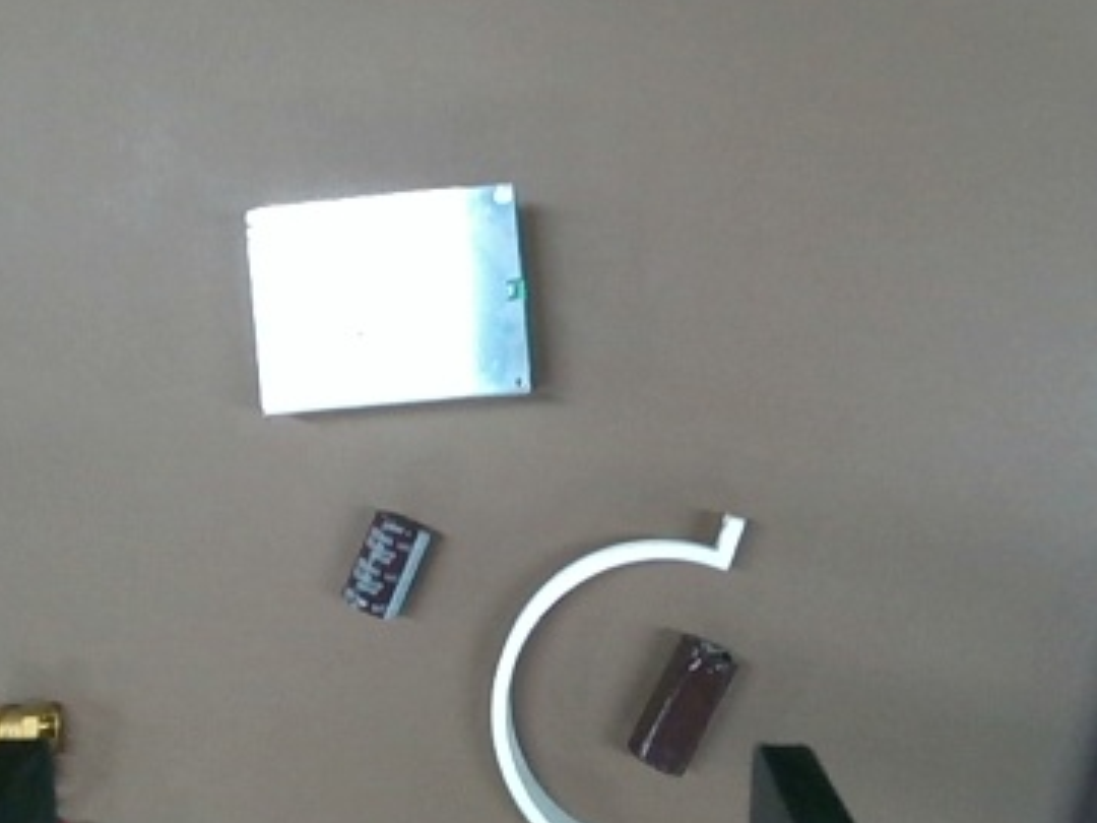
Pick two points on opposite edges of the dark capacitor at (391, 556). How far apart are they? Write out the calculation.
True span: about 5.0 cm
Edges: (366, 614), (408, 520)
Apparent span = sqrt((408 - 366)^2 + (614 - 520)^2) = 103 px
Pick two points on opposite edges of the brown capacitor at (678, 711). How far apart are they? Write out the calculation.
True span: about 6.3 cm
Edges: (652, 765), (712, 645)
Apparent span = sqrt((712 - 652)^2 + (765 - 645)^2) = 134 px
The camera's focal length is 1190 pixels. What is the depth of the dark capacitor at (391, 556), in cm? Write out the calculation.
Depth = focal length * true span / apparent span = 1190 * 5.0 / 103 = 57.8 cm
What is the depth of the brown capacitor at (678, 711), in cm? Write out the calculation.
Depth = focal length * true span / apparent span = 1190 * 6.3 / 134 = 55.9 cm
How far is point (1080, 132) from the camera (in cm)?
56.4
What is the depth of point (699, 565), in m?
0.581
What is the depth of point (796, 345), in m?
0.577
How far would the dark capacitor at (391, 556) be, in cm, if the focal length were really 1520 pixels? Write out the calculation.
Depth = focal length * true span / apparent span = 1520 * 5.0 / 103 = 73.8 cm
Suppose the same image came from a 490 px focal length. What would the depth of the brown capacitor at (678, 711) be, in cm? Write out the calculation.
Depth = focal length * true span / apparent span = 490 * 6.3 / 134 = 23.0 cm
